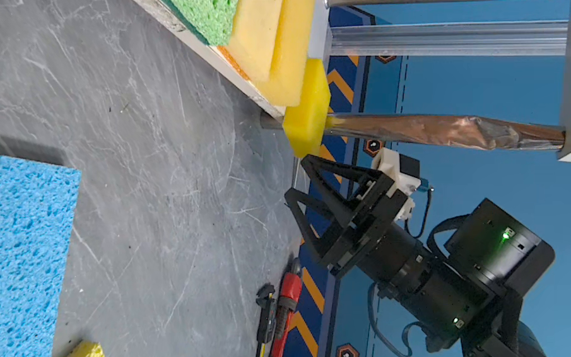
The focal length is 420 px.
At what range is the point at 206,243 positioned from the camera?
1.477 ft

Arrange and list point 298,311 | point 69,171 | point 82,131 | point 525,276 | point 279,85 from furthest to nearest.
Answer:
1. point 298,311
2. point 525,276
3. point 279,85
4. point 82,131
5. point 69,171

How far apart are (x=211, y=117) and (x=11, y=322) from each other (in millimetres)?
265

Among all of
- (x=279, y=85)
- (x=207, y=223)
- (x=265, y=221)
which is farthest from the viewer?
(x=265, y=221)

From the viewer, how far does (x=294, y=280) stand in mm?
733

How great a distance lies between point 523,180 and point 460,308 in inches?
19.69

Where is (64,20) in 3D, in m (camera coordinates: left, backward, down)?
(0.136, -0.243, -0.090)

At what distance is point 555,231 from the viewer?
79.0cm

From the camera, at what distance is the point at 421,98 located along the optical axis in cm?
90.5

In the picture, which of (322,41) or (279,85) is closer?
(279,85)

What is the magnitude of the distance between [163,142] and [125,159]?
5.2 centimetres

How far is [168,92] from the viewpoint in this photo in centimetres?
35.3

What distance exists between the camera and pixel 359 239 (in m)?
0.415

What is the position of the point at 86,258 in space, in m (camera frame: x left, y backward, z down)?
(0.140, -0.282, 0.052)

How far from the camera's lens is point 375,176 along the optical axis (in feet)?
1.424

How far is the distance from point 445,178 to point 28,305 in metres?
0.778

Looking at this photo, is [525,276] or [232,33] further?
[525,276]

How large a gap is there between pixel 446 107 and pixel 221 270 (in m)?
0.603

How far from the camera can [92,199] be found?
28.1 cm

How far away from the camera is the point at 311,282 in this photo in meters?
0.876

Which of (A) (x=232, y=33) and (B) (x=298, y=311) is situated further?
(B) (x=298, y=311)

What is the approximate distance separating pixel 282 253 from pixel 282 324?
0.351 feet

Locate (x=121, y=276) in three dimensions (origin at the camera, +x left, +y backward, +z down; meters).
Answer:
(0.130, -0.320, 0.072)
